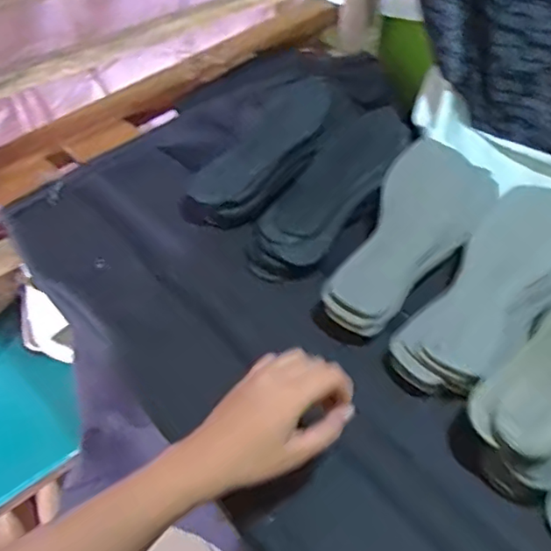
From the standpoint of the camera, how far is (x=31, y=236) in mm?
704

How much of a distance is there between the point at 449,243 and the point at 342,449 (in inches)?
9.46

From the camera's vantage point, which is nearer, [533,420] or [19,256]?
[533,420]

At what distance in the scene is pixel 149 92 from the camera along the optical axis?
0.845 metres

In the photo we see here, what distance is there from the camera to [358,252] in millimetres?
595

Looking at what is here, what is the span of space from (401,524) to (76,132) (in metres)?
0.631

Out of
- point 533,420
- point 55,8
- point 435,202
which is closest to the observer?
point 533,420

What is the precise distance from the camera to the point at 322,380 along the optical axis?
44.1 cm

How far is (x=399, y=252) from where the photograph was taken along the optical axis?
0.598m

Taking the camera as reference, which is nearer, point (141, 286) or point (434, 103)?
point (141, 286)

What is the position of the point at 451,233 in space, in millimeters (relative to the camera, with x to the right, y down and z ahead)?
(195, -48, 619)

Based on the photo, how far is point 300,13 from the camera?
950 millimetres

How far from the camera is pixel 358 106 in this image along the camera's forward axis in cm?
78.5

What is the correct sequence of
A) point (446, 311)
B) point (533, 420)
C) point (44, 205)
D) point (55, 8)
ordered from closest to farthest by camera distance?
point (533, 420) → point (446, 311) → point (44, 205) → point (55, 8)

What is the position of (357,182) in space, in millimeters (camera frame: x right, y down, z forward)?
(100, -114, 681)

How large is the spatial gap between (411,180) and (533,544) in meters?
0.371

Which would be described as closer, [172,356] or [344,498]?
[344,498]

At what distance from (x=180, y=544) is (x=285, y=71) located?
3.097 ft

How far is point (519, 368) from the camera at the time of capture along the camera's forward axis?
48.6 cm

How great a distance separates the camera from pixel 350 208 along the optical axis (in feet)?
2.171

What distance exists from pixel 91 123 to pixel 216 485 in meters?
0.573

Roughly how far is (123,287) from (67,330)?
207 millimetres

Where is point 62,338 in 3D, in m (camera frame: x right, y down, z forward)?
(-0.292, 0.081, 0.849)
